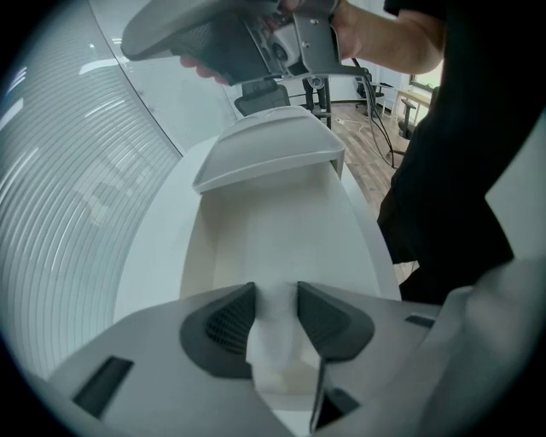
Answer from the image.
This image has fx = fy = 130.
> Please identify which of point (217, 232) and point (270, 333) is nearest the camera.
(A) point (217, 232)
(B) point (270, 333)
(B)
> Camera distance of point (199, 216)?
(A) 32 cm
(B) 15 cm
(B)
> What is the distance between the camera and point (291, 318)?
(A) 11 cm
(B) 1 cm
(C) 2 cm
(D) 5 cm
(A)
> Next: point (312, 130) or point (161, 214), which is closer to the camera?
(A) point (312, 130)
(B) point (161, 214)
(A)
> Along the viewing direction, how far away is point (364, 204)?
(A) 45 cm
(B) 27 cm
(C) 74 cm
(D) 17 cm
(D)
